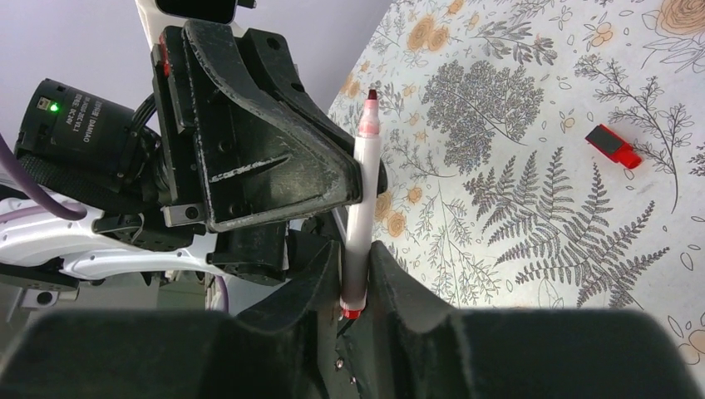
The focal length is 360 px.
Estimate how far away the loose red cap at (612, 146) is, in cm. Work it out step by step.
Actual size: about 3.5 cm
Endpoints: (592, 130), (637, 165)
Size in pixels = sqrt((637 - 592)^2 + (165 - 130)^2) = 57 px
Depth = focal length * actual size / size in pixels = 360 * 3.5 / 57 = 22.1 cm
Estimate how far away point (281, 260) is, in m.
0.401
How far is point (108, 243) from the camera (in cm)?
31.6
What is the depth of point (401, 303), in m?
0.081
